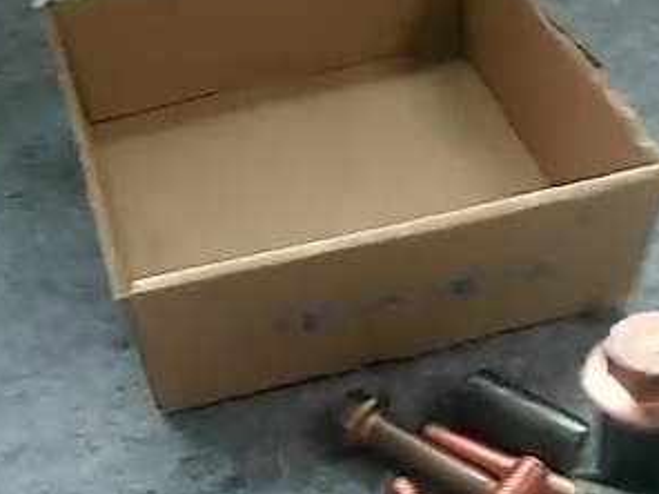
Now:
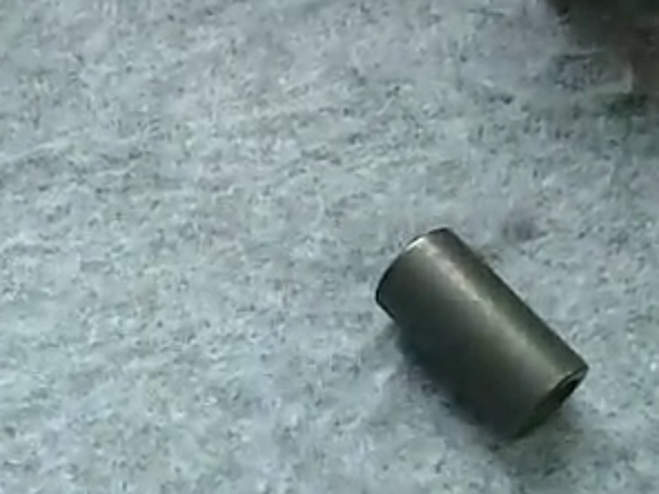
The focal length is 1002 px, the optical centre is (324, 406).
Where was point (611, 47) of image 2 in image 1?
[216, 446]
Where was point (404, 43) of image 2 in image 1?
[77, 468]
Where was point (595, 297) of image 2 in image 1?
out of view
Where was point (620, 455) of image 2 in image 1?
out of view
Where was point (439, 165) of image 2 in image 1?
out of view
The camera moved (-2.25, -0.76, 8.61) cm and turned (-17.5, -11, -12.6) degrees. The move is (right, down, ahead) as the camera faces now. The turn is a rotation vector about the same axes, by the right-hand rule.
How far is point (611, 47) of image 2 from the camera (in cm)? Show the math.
In image 1: (216, 446)
Lens distortion: small
Without the rotation = (216, 446) rotated by (17.5, 11, 12.6) degrees = (437, 131)
Shift in x = 437 − 611 = -174 px
Pixels from centre = 437 − 324 = 113 px
Depth = (focal length × move right − pixels from centre × move ahead) ÷ shift = (1002 × (-2.25) − 113 × 8.61) ÷ (-174) = (-2254.5 − 972.93) ÷ (-174) = -3227.43 ÷ (-174) = 18.5 cm
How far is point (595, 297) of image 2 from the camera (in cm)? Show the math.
In image 1: out of view, so can't triangulate
Estimated depth ≈ 17.6 cm
